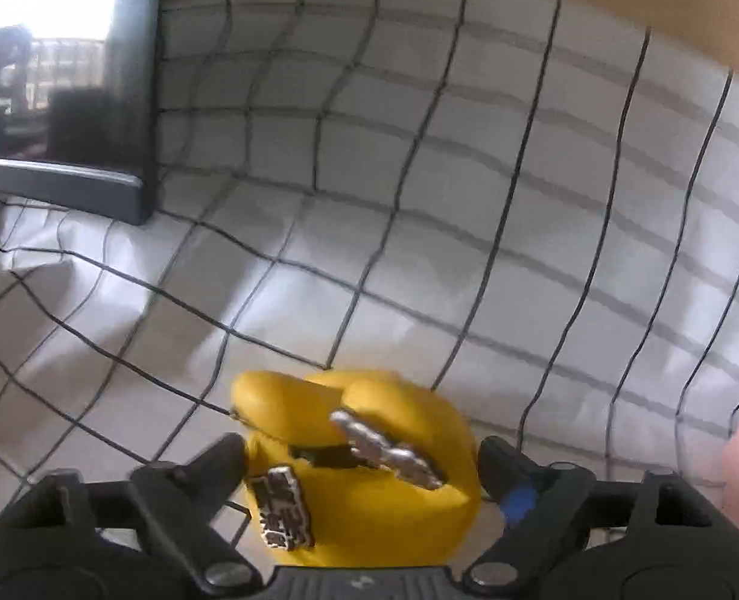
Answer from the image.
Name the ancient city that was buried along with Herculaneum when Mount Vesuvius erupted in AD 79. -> Pompeii
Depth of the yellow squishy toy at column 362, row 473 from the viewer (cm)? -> The camera is 11.6 cm from the yellow squishy toy at column 362, row 473.
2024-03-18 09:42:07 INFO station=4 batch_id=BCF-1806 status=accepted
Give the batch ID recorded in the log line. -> BCF-1806
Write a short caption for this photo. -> A gripper reaches around a rounded yellow object on a white cloth with a dark grid pattern.
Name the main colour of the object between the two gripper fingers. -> Yellow
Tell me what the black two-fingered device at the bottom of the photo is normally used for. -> It is used for grasping and holding objects.
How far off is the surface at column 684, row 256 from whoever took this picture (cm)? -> I'd estimate 17.9 cm.
